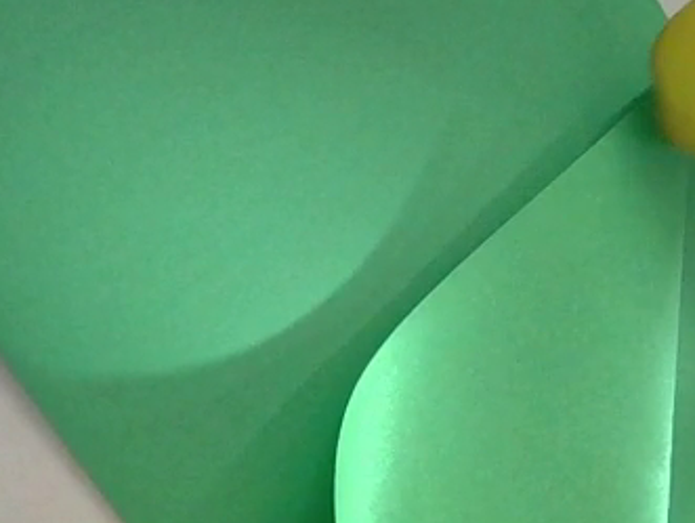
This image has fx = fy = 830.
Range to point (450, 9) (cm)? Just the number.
10.8
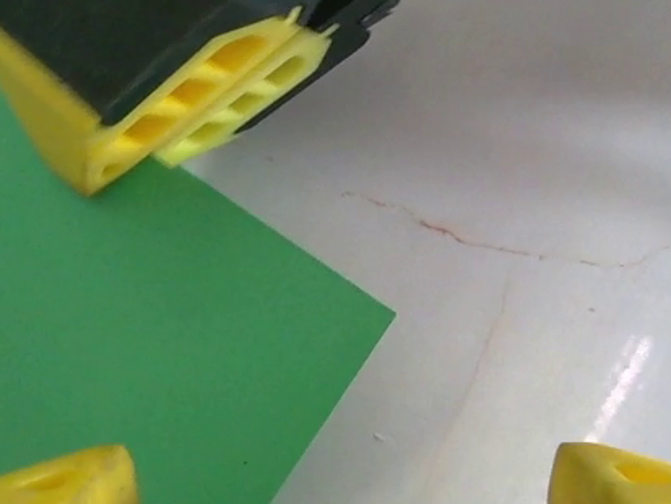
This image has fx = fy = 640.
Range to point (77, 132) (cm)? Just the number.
10.9
